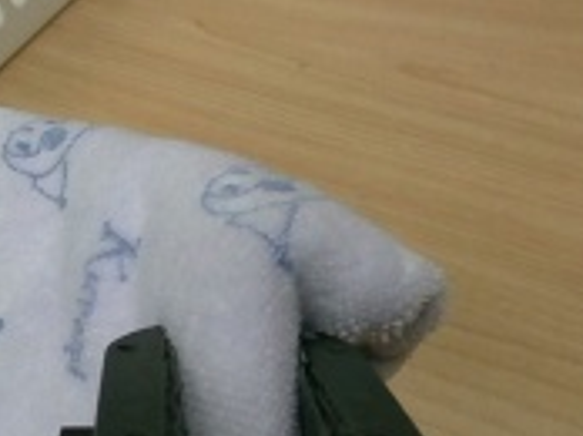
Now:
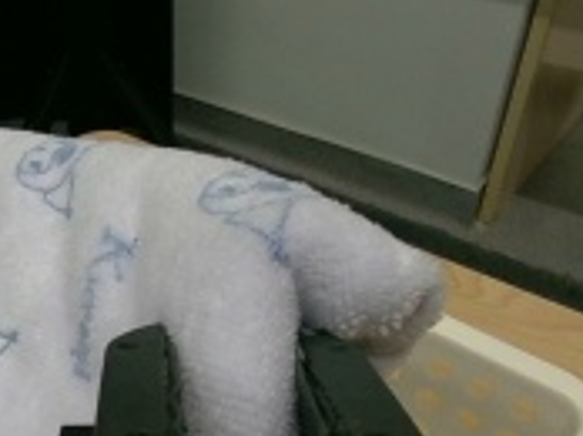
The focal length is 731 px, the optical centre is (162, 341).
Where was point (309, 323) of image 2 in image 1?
moved
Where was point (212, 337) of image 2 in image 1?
moved
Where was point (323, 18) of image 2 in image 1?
out of view
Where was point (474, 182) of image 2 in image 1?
out of view
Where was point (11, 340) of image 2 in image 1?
moved
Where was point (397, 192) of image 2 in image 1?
out of view
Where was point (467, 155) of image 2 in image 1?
out of view
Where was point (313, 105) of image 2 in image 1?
out of view
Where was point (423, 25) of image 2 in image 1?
out of view
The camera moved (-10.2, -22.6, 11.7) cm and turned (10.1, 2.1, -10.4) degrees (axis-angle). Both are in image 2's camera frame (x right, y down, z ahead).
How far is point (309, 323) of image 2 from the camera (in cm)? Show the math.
Match in image 1: it moved, so can't triangulate
Estimated depth ~ 10.6 cm
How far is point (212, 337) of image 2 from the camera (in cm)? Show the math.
Match in image 1: it moved, so can't triangulate
Estimated depth ~ 9.5 cm
